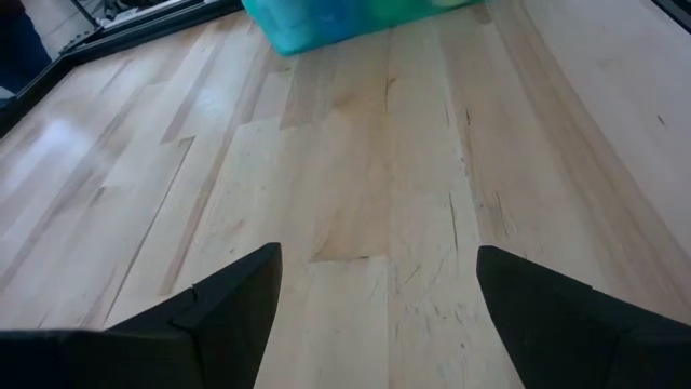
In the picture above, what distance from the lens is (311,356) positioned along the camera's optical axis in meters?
0.158

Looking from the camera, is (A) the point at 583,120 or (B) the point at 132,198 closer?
(A) the point at 583,120

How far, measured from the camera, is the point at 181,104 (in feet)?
1.200

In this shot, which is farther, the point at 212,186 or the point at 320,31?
the point at 320,31

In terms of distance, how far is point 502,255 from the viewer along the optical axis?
0.096 m

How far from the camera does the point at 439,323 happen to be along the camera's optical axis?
0.150 m

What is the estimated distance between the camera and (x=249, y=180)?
250 millimetres

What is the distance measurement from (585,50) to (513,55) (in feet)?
0.143

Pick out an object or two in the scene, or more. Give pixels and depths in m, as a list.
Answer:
- tray (314, 25): 0.329 m

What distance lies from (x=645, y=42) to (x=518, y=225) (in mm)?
158

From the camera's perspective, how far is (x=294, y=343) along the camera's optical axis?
16.5cm

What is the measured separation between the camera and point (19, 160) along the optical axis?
0.405 metres

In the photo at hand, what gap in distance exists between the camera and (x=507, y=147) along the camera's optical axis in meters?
0.198

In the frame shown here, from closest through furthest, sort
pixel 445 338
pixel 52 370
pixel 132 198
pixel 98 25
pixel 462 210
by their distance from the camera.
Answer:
pixel 52 370
pixel 445 338
pixel 462 210
pixel 132 198
pixel 98 25

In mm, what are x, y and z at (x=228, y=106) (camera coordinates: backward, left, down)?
(-331, 114, -87)

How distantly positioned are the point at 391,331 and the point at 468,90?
170mm

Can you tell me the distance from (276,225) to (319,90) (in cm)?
13.7

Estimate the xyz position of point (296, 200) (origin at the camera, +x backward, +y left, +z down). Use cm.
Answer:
(-22.4, 3.3, 0.2)
